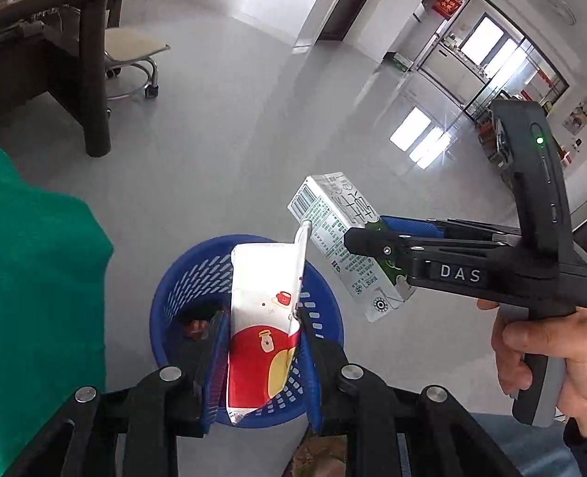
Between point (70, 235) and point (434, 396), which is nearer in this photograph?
point (434, 396)

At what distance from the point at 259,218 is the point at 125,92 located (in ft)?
2.25

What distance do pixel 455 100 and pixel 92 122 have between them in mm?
5389

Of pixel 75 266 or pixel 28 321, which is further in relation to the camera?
pixel 75 266

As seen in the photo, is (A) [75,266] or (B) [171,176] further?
(B) [171,176]

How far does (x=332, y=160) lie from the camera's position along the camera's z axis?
1.08 metres

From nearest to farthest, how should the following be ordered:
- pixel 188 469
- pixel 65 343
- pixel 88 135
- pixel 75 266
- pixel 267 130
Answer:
1. pixel 65 343
2. pixel 75 266
3. pixel 188 469
4. pixel 88 135
5. pixel 267 130

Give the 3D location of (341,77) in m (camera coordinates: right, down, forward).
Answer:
(0.364, -1.137, 1.765)

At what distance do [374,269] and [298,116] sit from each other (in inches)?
43.74

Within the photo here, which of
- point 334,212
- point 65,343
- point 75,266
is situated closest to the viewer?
point 65,343

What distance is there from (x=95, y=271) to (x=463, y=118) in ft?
15.99

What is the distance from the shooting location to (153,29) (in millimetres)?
1188

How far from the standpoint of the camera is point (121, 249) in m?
0.54

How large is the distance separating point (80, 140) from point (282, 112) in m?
0.79

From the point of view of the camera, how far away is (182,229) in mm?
631

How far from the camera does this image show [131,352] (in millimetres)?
442

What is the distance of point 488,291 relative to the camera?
113 millimetres

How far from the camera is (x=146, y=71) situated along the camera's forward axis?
0.78m

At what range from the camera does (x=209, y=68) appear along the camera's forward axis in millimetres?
1105

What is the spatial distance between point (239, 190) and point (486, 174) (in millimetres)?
2779

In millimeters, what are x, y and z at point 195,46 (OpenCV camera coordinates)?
(-485, -1036, 1201)

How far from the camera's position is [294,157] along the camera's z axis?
0.97 meters

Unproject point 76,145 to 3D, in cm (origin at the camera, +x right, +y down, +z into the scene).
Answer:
(-60.5, -27.9, 60.2)
